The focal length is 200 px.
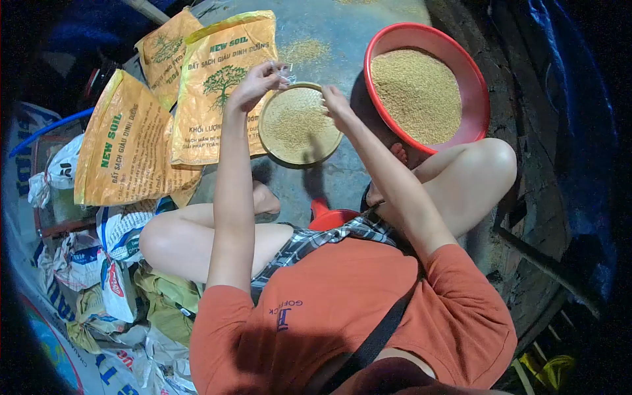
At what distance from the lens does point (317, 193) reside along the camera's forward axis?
652mm

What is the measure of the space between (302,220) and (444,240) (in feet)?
1.580

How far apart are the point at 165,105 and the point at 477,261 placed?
1.532 metres

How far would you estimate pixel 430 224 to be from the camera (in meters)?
0.268

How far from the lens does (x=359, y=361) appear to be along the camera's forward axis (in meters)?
0.138

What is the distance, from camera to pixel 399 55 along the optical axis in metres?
0.525

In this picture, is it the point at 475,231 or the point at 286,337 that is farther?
the point at 475,231

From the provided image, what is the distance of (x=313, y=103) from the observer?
60.0 cm

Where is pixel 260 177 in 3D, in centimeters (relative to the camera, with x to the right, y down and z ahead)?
(-17.7, -6.3, 65.2)

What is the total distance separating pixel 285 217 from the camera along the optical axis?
0.668 metres

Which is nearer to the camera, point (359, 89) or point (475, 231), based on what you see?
point (359, 89)

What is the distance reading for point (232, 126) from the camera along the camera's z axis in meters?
0.285

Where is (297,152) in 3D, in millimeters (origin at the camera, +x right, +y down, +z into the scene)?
(-52, -139, 626)

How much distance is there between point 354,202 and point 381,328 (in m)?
0.499

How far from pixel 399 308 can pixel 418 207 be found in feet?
0.528

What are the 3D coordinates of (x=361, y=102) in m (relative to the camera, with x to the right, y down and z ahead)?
(0.153, -0.304, 0.595)

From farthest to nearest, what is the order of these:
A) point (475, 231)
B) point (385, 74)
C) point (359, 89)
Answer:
point (475, 231)
point (359, 89)
point (385, 74)

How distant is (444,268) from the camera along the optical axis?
196 millimetres

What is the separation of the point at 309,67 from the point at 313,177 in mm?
383

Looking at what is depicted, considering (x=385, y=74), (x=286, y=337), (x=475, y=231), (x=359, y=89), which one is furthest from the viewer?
(x=475, y=231)

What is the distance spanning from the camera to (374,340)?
0.158m

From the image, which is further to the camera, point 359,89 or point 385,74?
point 359,89

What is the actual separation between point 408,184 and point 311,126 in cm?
39.6
